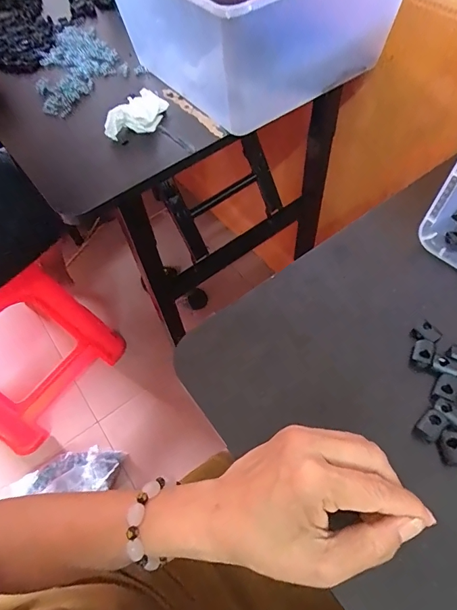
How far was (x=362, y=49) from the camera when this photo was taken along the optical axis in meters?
0.469

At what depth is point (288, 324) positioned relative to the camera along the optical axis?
331 millimetres

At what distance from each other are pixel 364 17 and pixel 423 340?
1.187 ft

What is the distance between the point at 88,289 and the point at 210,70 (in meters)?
0.888

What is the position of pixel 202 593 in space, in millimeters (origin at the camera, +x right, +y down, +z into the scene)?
(-26, 292, 395)

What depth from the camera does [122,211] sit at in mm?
465

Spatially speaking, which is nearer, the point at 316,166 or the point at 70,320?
the point at 316,166

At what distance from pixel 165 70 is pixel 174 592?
2.186ft

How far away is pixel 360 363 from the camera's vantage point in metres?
0.314

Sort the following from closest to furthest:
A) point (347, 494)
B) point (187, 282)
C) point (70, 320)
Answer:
point (347, 494) → point (187, 282) → point (70, 320)

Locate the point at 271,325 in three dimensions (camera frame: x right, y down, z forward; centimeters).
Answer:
(3.6, 1.7, 32.9)

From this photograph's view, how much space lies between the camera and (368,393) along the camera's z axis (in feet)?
0.993

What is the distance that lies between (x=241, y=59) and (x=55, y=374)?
32.19 inches

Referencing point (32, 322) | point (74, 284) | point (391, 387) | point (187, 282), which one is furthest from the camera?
point (74, 284)

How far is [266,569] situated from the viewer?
0.221m

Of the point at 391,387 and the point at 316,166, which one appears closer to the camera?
the point at 391,387

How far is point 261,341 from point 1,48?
2.045 ft

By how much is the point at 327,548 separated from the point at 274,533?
3.1 cm

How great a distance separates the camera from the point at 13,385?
1.188 meters

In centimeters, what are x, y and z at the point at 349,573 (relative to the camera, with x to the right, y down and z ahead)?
(6.6, 14.6, 21.2)

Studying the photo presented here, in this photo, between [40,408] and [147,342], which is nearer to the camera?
[40,408]

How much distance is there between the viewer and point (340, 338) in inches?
12.79

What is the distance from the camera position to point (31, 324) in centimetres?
109.9
